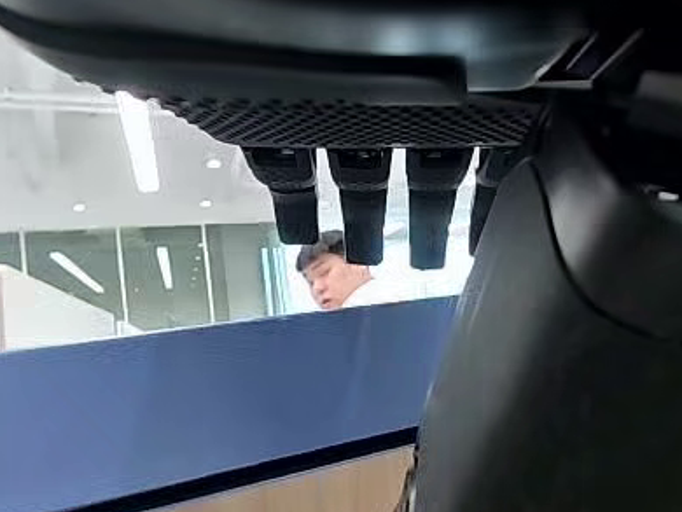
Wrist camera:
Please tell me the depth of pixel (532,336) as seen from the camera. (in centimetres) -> Roughly 6.0 cm from the viewpoint.
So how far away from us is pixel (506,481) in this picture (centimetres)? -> It's 6.6 cm away.
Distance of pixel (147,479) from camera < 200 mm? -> yes
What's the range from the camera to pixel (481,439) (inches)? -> 2.7 in, roughly.
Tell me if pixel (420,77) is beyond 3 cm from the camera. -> yes
